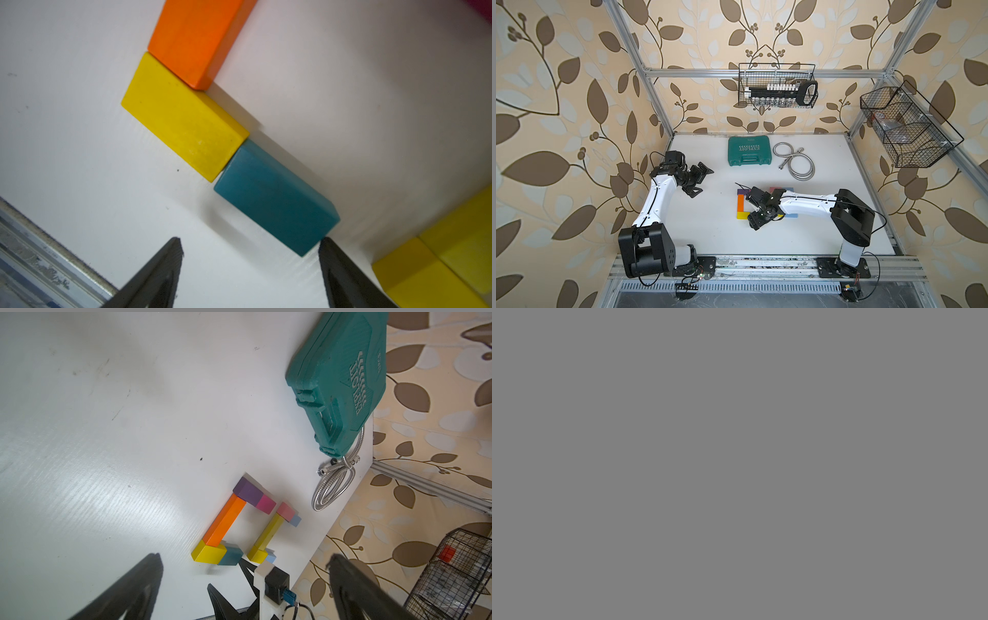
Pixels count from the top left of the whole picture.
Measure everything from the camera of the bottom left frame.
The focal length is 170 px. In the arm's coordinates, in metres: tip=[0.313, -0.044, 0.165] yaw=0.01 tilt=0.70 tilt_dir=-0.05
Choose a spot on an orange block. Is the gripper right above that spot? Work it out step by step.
Orange block: at (225, 520)
Where the gripper would land: (160, 461)
Offset right in the picture ≈ 0.070 m
Offset up in the picture ≈ -0.122 m
Picture right, in the arm's axes = (cos(yaw), sin(yaw)) = (cos(0.01), sin(0.01)) = (1.000, 0.010)
Picture up, in the arm's axes = (-sin(yaw), cos(yaw)) = (-0.010, 1.000)
Move = offset right * picture right + offset up * picture up = 0.070 * (1.000, 0.010) + (-0.122) * (-0.010, 1.000) = (0.071, -0.121) m
Goal = tip + move = (0.313, -0.044) + (0.071, -0.121) = (0.384, -0.165) m
Distance to move = sqrt(0.071^2 + (-0.121)^2) = 0.140 m
Lined up (within 0.02 m)? 0.140 >= 0.02, so no
